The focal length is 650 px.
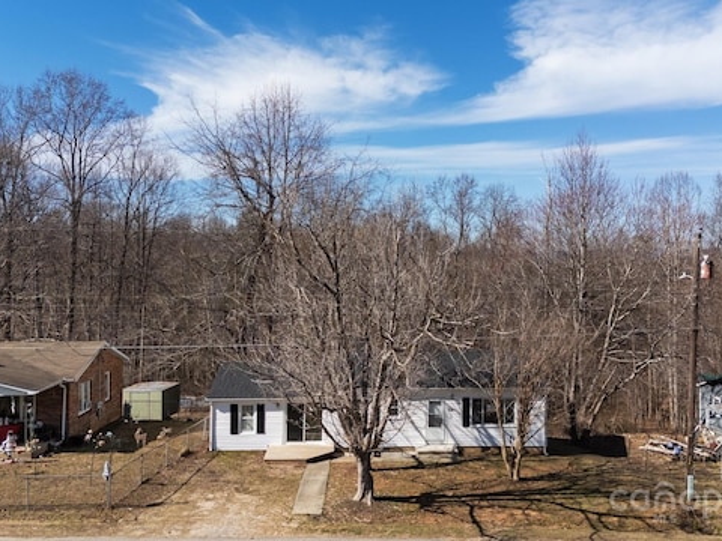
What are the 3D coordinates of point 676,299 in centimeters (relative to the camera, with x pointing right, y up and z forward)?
(1399, -130, 2805)

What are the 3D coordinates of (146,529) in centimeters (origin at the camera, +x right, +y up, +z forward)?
(-472, -573, 1454)

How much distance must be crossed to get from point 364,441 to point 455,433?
7.94 metres

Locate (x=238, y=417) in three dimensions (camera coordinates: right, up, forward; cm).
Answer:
(-432, -518, 2311)

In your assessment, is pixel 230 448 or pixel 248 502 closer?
pixel 248 502

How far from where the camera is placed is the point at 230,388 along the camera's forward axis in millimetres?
23363

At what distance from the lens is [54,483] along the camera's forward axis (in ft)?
59.6

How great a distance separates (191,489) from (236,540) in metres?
4.69

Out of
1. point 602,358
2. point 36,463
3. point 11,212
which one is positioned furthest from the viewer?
point 11,212

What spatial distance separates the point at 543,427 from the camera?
23.0 m

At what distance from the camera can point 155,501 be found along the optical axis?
55.4 feet

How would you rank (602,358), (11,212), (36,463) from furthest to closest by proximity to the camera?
(11,212)
(602,358)
(36,463)

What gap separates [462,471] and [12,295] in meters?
27.0

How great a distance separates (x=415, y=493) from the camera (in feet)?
58.6

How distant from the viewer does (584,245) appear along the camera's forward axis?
26.5 metres

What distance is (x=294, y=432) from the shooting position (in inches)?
920

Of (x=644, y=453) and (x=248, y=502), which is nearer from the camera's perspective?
(x=248, y=502)

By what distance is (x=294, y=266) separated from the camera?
19315 millimetres

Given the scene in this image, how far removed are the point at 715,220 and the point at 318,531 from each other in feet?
116

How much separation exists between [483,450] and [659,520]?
7939 millimetres

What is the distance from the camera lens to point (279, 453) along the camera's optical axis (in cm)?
2198

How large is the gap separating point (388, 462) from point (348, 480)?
260cm

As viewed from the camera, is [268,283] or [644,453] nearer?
[644,453]
